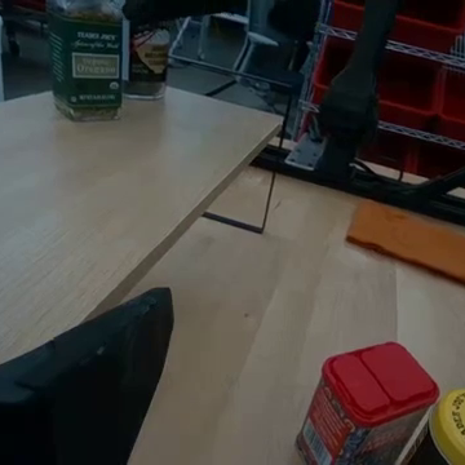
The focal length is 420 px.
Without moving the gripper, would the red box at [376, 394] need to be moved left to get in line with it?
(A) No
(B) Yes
B

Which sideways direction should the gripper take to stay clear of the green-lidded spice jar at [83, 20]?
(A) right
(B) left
A

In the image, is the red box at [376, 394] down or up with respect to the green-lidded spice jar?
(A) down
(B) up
A

